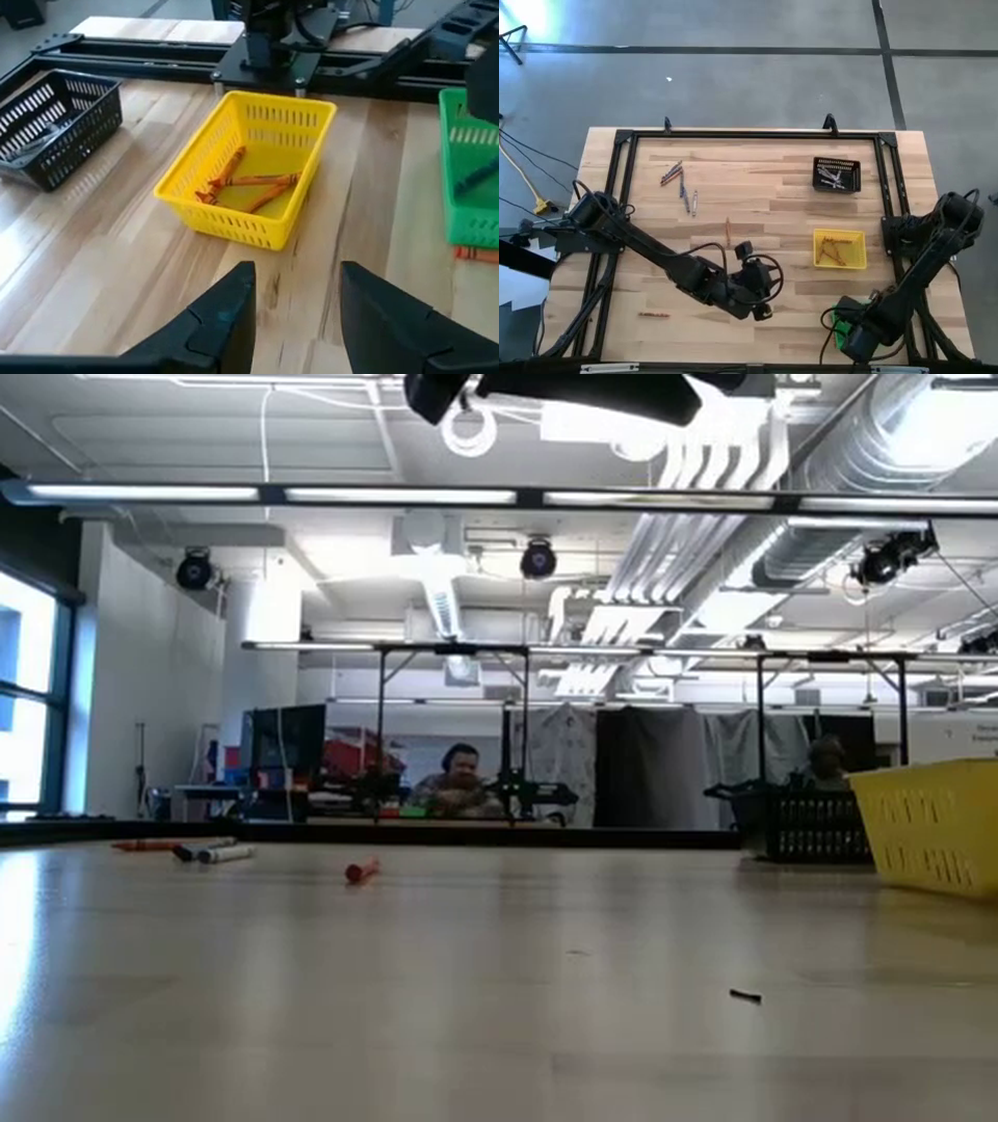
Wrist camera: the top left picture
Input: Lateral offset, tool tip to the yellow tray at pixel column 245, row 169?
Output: 3.2 cm left
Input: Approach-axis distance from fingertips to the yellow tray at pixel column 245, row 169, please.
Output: 29.2 cm
